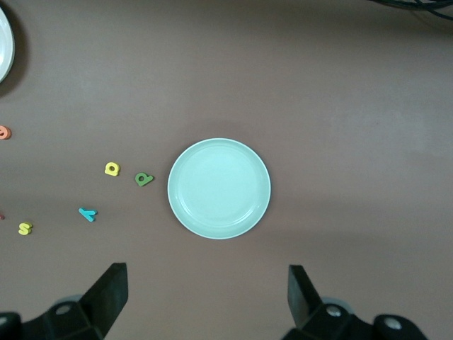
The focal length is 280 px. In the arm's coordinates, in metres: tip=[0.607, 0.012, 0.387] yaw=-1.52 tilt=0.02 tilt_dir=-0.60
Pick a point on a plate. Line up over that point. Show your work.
Plate: pixel (219, 180)
Where the gripper would land: (219, 181)
Offset right in the picture ≈ 0.002 m
Offset up in the picture ≈ 0.001 m
Picture right, in the arm's axes = (cos(yaw), sin(yaw)) = (cos(-1.52), sin(-1.52)) = (0.051, -0.999)
Picture up, in the arm's axes = (-sin(yaw), cos(yaw)) = (0.999, 0.051)
Move = offset right × picture right + offset up × picture up = 0.002 × (0.051, -0.999) + 0.001 × (0.999, 0.051) = (0.001, -0.002) m
Target = tip + move = (0.607, 0.012) + (0.001, -0.002) = (0.608, 0.010) m
Distance to move = √(0.001² + (-0.002)²) = 0.002 m
Lined up before moving (within 0.02 m)? 0.002 < 0.02, so yes
